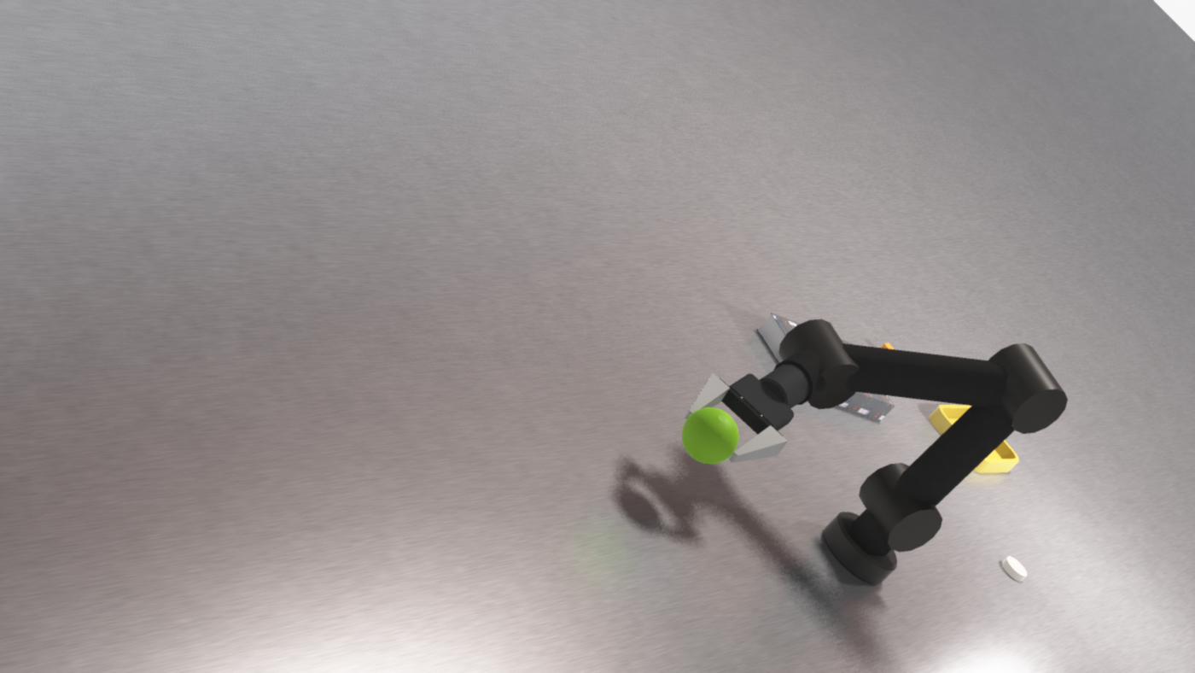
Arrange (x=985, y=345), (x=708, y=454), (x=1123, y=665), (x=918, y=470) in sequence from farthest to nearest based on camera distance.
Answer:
(x=985, y=345) > (x=1123, y=665) > (x=918, y=470) > (x=708, y=454)

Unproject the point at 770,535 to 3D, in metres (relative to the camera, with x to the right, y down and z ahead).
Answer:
(0.221, 0.253, 3.608)

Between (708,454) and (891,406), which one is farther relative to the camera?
(891,406)

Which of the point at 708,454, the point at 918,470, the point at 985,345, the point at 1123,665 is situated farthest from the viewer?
the point at 985,345

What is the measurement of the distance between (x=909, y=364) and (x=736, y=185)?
101.5 centimetres

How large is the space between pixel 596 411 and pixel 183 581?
3.271 ft

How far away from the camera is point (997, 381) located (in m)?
3.60

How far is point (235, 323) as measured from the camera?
306.7 centimetres

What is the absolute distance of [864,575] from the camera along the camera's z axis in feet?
12.10

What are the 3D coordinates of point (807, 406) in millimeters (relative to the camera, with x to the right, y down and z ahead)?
(299, 101, 4035)

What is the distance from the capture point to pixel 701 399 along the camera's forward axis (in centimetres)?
346.6

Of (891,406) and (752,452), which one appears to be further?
(891,406)

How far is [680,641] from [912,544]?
580mm

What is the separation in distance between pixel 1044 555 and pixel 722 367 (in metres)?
0.65

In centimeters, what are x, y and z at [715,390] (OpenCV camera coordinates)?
(14.6, 6.7, 348.5)

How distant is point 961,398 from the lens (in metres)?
3.61

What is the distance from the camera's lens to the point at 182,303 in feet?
9.91

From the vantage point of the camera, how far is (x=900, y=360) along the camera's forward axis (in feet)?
11.83

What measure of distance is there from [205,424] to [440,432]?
15.96 inches

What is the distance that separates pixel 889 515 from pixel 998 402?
0.20 m

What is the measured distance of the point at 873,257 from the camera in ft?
15.64

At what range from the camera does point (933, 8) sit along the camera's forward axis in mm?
6472
